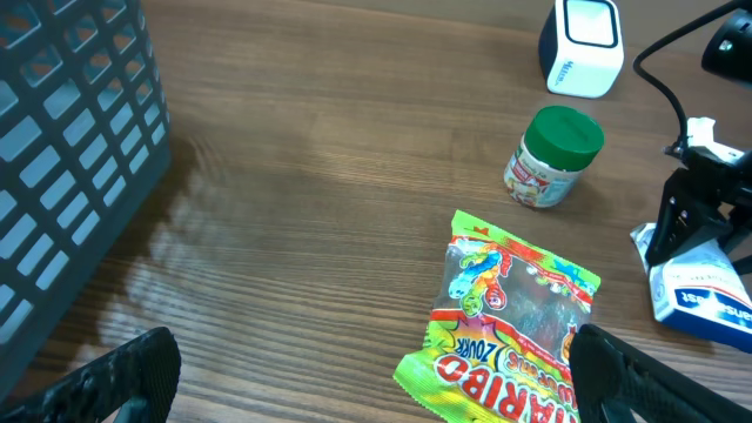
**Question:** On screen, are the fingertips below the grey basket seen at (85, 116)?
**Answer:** yes

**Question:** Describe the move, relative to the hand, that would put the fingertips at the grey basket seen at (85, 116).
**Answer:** left: 19.5 centimeters, up: 1.8 centimeters, forward: 18.3 centimeters

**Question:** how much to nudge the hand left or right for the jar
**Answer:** right: 16.5 centimeters

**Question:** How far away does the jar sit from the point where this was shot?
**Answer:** roughly 33.9 centimeters

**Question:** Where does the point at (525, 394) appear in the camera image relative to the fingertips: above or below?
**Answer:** below

